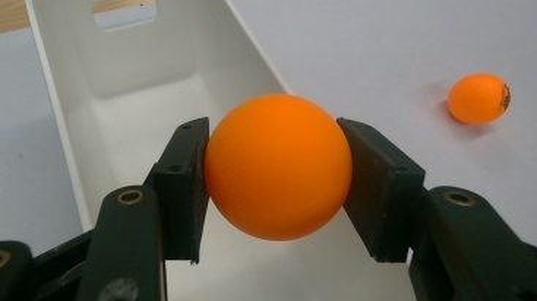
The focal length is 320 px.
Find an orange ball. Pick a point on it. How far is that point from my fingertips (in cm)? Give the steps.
Where the fingertips would meet: at (267, 161), depth ~ 11.4 cm
Orange ball: at (480, 97), depth ~ 23.8 cm
Ahead = object depth - fingertip depth = 23.8 - 11.4 = 12.4 cm
Right of the fingertips ~ 17.2 cm
Down from the fingertips ~ -4.0 cm
Total distance = sqrt(ahead**2 + right**2 + down**2) = sqrt(12.4**2 + 17.2**2 + (-4.0)**2) = 21.6 cm
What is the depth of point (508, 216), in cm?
22.2
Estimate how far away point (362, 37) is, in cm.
31.0
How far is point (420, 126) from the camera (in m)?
0.26
